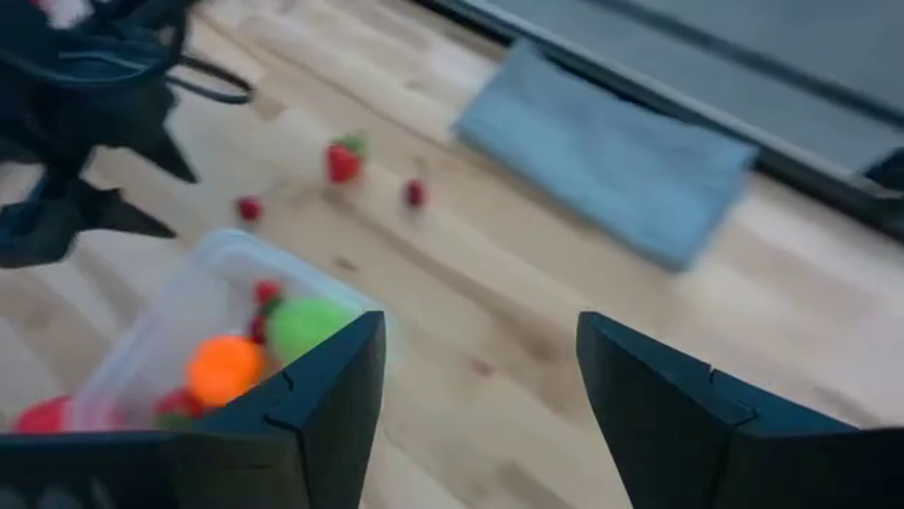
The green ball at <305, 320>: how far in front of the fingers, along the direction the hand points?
7.6 in.
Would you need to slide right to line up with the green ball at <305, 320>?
No.
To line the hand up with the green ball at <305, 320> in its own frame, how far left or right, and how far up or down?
4.4 in left, 4.1 in down.
